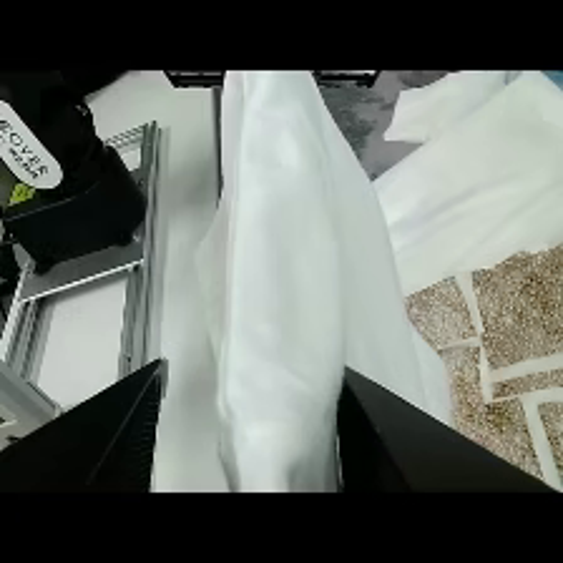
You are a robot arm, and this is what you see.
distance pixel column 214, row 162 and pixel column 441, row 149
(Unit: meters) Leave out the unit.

0.276

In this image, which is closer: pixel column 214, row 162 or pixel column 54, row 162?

pixel column 54, row 162

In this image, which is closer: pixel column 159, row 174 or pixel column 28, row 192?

pixel column 28, row 192

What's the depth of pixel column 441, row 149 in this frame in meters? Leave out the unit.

0.548

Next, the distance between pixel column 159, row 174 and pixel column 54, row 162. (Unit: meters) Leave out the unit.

0.206

